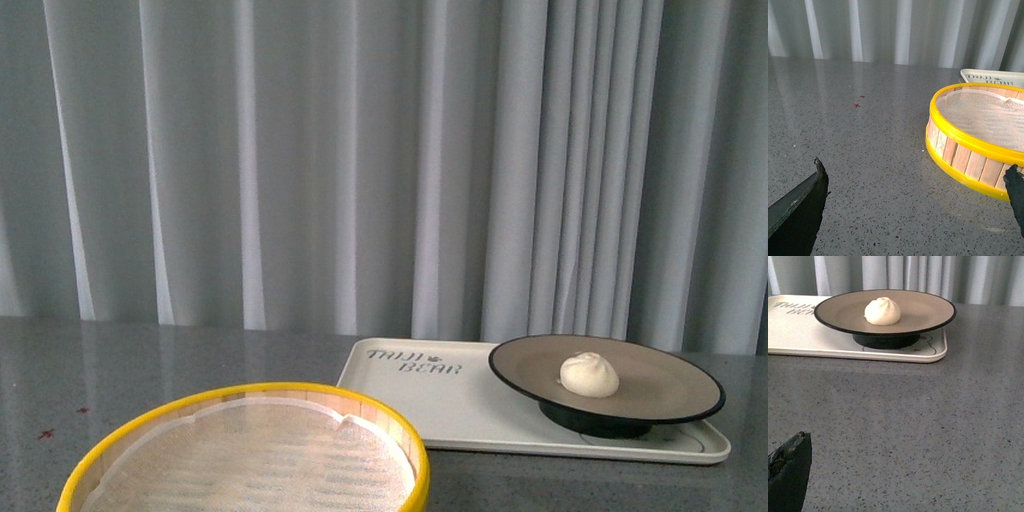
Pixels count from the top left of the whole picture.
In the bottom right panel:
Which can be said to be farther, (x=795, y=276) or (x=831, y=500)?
(x=795, y=276)

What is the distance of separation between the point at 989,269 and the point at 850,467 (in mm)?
563

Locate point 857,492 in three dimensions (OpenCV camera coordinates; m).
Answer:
(-0.030, 0.085, 0.232)

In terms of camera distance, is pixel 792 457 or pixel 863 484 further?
pixel 863 484

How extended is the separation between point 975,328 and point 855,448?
14.54 inches

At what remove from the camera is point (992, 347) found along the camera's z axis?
18.50 inches

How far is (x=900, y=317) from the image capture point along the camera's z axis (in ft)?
1.623

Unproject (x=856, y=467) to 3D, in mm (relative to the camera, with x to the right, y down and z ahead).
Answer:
(-34, 72, 253)

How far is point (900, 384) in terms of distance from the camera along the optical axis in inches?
14.56

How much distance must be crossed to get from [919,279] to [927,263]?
40 millimetres

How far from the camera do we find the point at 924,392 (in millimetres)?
354

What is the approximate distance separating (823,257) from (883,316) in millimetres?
299

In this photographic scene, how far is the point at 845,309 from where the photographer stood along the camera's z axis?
504 mm

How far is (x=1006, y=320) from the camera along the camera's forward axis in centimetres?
59.0

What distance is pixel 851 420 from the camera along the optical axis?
0.306 meters

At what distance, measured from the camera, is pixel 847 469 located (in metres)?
0.251

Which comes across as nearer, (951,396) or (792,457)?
(792,457)
